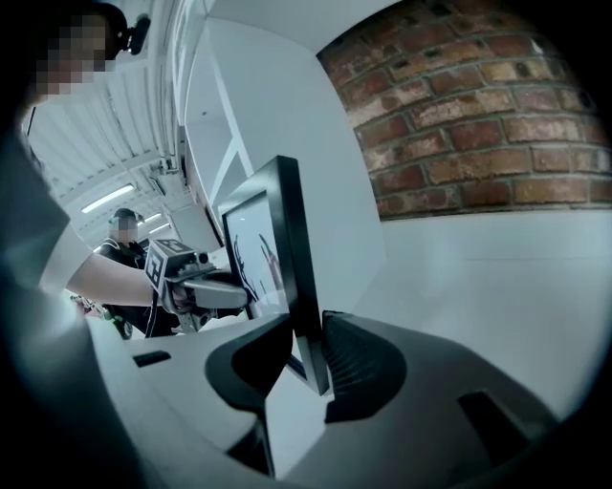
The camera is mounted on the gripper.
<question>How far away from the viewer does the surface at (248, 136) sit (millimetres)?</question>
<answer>From where the picture was taken, the surface at (248, 136) is about 104 millimetres away.</answer>
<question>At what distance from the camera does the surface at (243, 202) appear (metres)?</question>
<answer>From the lens, the surface at (243, 202) is about 0.131 metres away.</answer>
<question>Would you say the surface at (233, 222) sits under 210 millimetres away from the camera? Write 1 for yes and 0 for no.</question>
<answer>1</answer>
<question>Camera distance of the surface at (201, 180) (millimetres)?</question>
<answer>The camera sees the surface at (201, 180) at a depth of 289 millimetres.</answer>
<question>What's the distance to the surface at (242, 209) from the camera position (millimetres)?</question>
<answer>Looking through the camera, the surface at (242, 209) is about 134 millimetres away.</answer>
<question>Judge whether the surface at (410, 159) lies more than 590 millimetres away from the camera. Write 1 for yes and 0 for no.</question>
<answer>0</answer>
